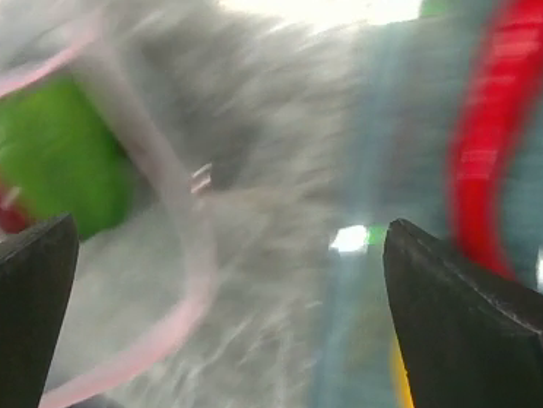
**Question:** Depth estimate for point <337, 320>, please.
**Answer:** Close to 0.361 m.

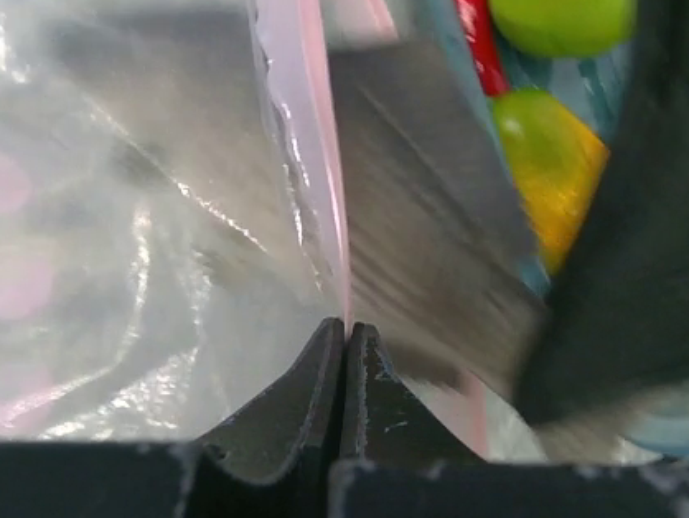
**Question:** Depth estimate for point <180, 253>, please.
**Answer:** Close to 0.304 m.

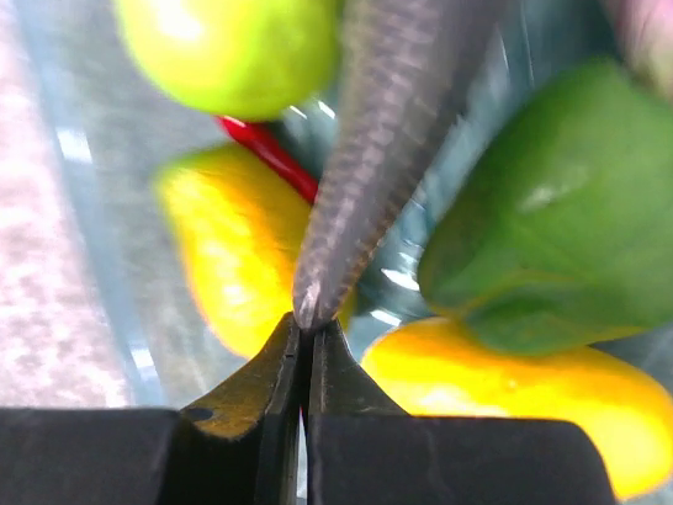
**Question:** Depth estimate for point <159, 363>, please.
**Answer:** Close to 0.333 m.

